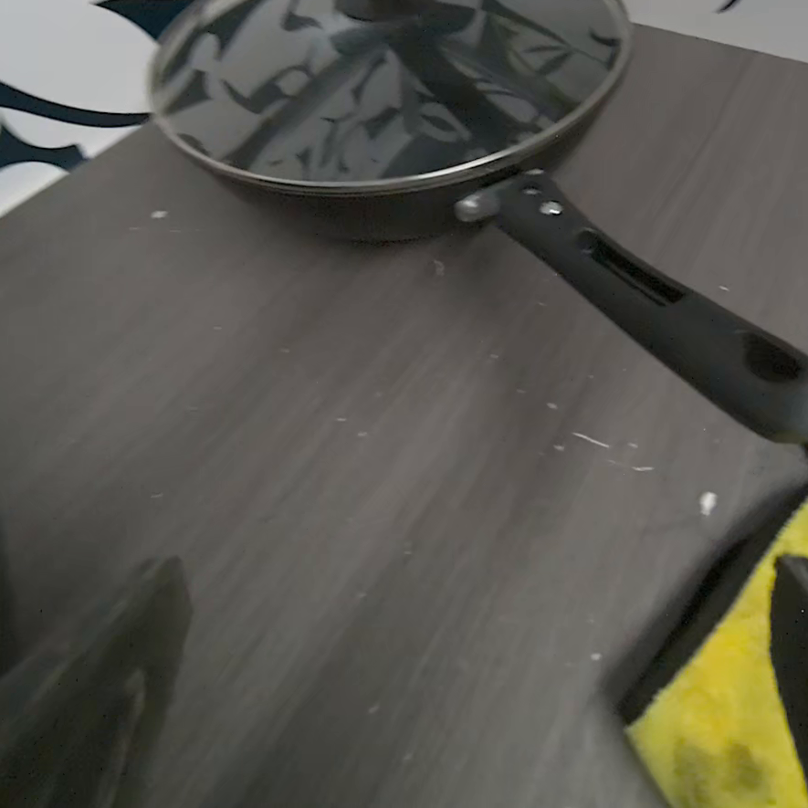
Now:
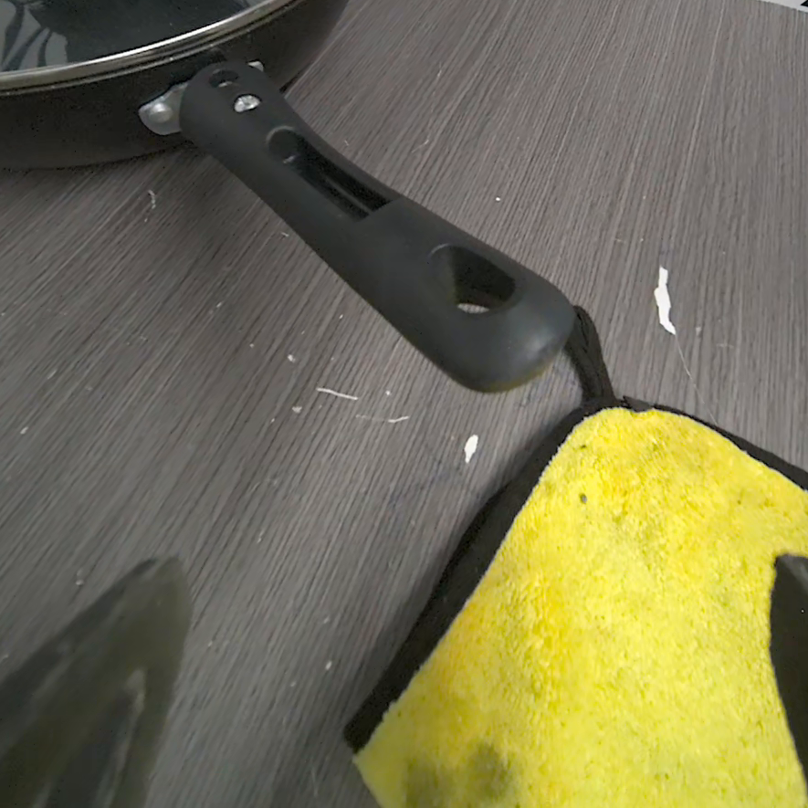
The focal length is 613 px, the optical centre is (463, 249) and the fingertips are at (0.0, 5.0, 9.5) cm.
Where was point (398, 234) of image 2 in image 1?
[699, 320]
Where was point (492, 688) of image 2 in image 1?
[744, 701]
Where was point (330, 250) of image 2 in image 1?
[636, 328]
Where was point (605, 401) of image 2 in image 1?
out of view
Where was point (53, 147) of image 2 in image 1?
[381, 226]
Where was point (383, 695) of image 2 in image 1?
[652, 683]
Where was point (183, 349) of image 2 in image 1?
[469, 387]
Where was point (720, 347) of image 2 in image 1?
out of view
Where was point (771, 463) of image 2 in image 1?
out of view
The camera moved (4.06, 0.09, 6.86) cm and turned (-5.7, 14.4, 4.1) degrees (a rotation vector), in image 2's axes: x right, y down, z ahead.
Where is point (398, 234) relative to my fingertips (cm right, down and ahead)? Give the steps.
Same point in image 1: (699, 320)
Lens distortion: small
Corrected for the turn = (699, 320) rotated by (5.7, -14.4, -4.1) degrees = (536, 245)
Disparity in x = 536 − 398 = 138 px
Pixels from centre = 536 − 463 = 73 px
Depth = (focal length × move right − pixels from centre × move ahead) ÷ disparity = (613 × 4.06 − 73 × 6.86) ÷ 138 = (2488.78 − 500.78) ÷ 138 = 1988 ÷ 138 = 14.4 cm
Right of the camera = (x − centre x) × depth ÷ focal length = (398 − 463) × 14.4 ÷ 613 = -1.5 cm
Down from the camera = (y − centre y) × depth ÷ focal length = (234 − 249) × 14.4 ÷ 613 = -0.4 cm
Offset = (right, down, depth) − fingertips = (-1.5, -0.4, 14.4) − (0.0, 5.0, 9.5) = (-1.5, -5.4, 4.9) cm
Between the fingers? no
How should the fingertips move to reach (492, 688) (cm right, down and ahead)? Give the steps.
Same point in image 1: (744, 701)
Lens distortion: small
Corrected for the turn = (744, 701) rotated by (5.7, -14.4, -4.1) degrees = (587, 570)
Disparity in y = 570 − 688 = -118 px
Pixels from centre = 570 − 249 = 321 px
Depth = (focal length × move down − pixels from centre × move ahead) ÷ disparity = (613 × 0.09 − 321 × 6.86) ÷ (-118) = (55.17 − 2202.06) ÷ (-118) = -2146.89 ÷ (-118) = 18.2 cm
Right of the camera ≈ 0.8 cm
Down from the camera ≈ 12.3 cm
Offset = (right, down, depth) − fingertips = (0.8, 12.3, 18.2) − (0.0, 5.0, 9.5) = (0.8, 7.3, 8.7) cm
Between the fingers? no
